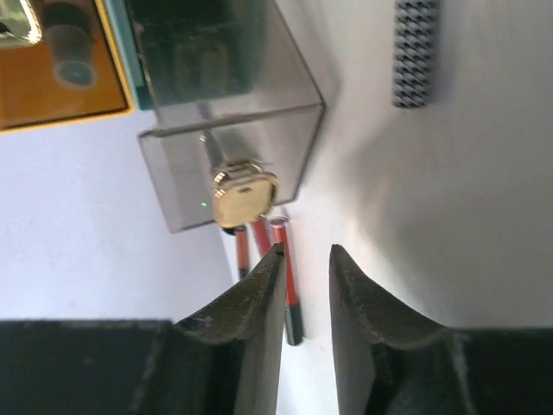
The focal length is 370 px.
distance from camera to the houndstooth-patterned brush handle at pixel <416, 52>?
3.5 in.
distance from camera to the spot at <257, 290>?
3.9 in.
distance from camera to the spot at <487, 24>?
2.9 in.
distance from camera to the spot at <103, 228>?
27.3 in.
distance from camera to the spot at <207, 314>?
3.3 in.
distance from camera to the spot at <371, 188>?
5.3 in.
